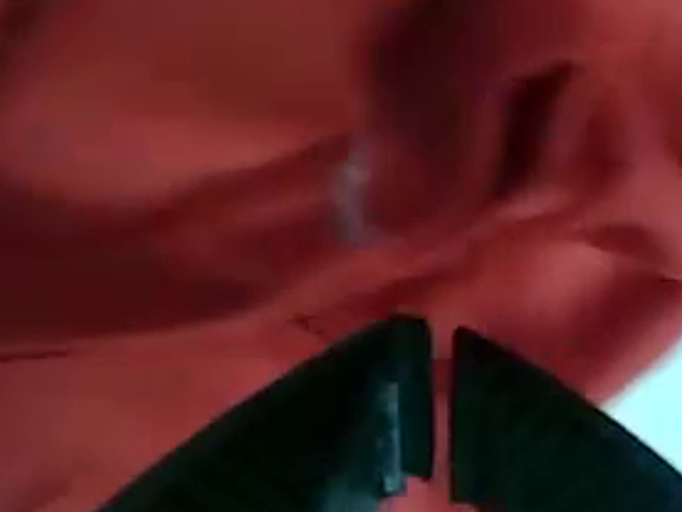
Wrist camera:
What's the depth to pixel (198, 372)? Reply in plain English.
Answer:
Its depth is about 16.8 centimeters.
Camera-to-pixel (574, 436) range? Reply in plain English.
Answer:
Close to 11.1 centimeters.
Pick the nearer of pixel (147, 443) and pixel (366, 429). Reply in plain English.
Answer:
The closer one is pixel (366, 429).
How far from the camera would you say pixel (263, 490) is? Reply in plain English.
Answer:
Estimated at 10.5 centimeters.
Say which is nearer to the lens: pixel (119, 409) or pixel (287, 441). Reply in plain English.
Answer:
Pretty sure it's pixel (287, 441).
